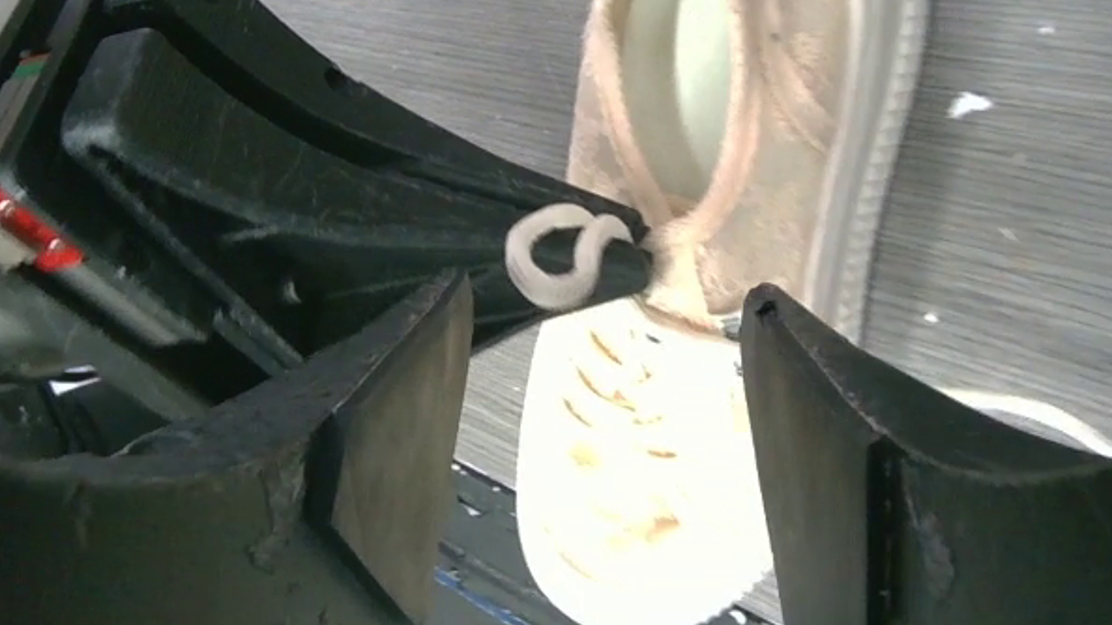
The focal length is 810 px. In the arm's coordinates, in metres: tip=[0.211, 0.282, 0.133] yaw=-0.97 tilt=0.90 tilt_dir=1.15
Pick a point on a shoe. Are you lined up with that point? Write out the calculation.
Shoe: at (759, 10)
Going straight down, the gripper lands at: (724, 252)
Offset right in the picture ≈ 0.010 m
Offset up in the picture ≈ 0.055 m
Picture right, in the arm's axes = (cos(yaw), sin(yaw)) = (cos(-0.97), sin(-0.97)) = (0.565, -0.825)
Picture up, in the arm's axes = (-sin(yaw), cos(yaw)) = (0.825, 0.565)
Move = offset right × picture right + offset up × picture up = 0.010 × (0.565, -0.825) + 0.055 × (0.825, 0.565) = (0.051, 0.023) m
Goal = tip + move = (0.211, 0.282) + (0.051, 0.023) = (0.262, 0.305) m
Distance to move = √(0.051² + 0.023²) = 0.056 m
Lined up (within 0.02 m)? 0.056 ≥ 0.02, so no
